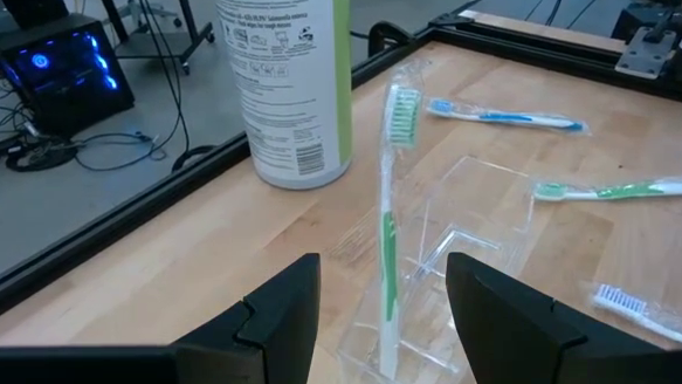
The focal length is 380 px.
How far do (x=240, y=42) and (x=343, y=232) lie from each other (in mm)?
177

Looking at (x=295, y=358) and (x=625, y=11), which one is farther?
(x=625, y=11)

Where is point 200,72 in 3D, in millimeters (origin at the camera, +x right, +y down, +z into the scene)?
(-934, -798, 2546)

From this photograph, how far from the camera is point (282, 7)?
26.7cm

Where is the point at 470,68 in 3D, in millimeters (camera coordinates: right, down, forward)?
(197, -187, 574)

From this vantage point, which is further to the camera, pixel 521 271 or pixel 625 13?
pixel 625 13

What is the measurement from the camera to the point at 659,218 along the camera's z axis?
0.336 metres

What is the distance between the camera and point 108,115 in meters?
2.160

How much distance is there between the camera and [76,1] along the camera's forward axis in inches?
90.33

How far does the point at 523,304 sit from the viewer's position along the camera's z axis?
7.1 cm

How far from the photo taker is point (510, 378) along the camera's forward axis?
7.2 cm

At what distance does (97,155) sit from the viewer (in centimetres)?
189.1

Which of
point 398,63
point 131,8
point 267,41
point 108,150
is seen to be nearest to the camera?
point 267,41

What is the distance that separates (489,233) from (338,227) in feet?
0.442

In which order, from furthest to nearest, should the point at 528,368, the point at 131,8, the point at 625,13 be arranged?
the point at 131,8
the point at 625,13
the point at 528,368

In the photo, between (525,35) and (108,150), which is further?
(108,150)

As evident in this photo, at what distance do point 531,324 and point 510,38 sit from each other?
0.666 metres

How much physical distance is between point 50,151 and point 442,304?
2233 mm

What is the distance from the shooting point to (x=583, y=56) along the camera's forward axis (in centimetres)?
55.8

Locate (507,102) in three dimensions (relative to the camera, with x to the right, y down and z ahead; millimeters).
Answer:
(220, -118, 497)

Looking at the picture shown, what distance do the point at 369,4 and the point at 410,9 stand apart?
0.395m

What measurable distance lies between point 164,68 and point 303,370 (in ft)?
9.465

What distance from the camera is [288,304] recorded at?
7.3 cm
